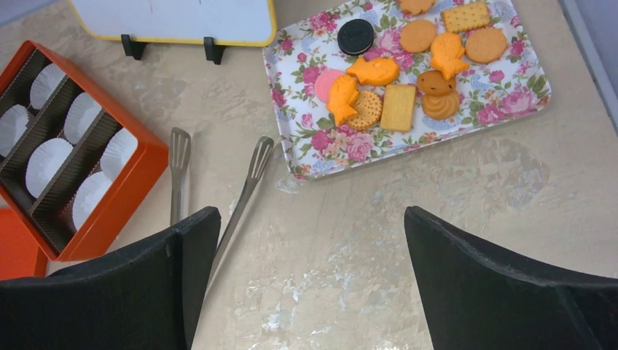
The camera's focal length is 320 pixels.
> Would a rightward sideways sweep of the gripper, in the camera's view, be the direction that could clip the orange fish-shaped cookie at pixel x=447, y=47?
Yes.
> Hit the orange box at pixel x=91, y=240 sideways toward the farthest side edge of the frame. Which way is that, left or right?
Right.
